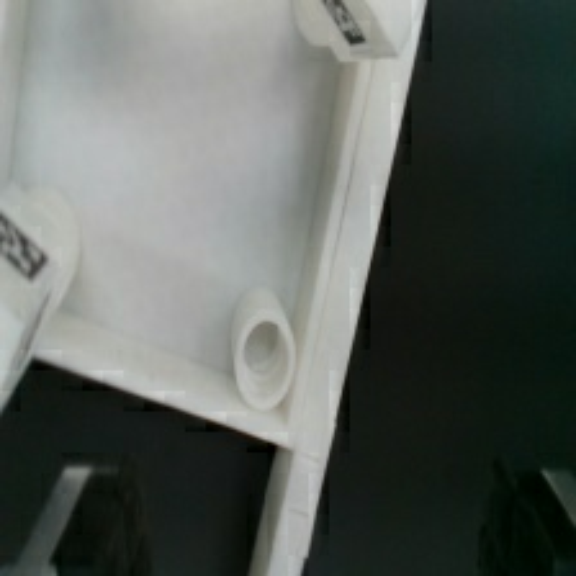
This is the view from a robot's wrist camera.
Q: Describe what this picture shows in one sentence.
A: A white tray with raised edges sits on a dark surface, holding a small hollow white cylinder in its corner, with white pieces bearing black-and-white markers at the left and top edges and parts of a gripper at the bottom.
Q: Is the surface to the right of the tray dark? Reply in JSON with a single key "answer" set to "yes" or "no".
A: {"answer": "yes"}
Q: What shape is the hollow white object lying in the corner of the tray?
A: It is a short cylinder, like a piece of tube.
Q: how far away is the point at column 237, row 495 from the camera in this shot
Answer in mm.
A: 261 millimetres
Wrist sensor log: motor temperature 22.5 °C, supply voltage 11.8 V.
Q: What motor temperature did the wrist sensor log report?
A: The motor temperature was 22.5 °C.
Q: Please report the distance between the lens and the spot at column 181, row 181. Answer in mm.
A: 222 millimetres
Q: quick q: the point at column 237, row 281 farther from cam than the point at column 507, row 428?
A: no
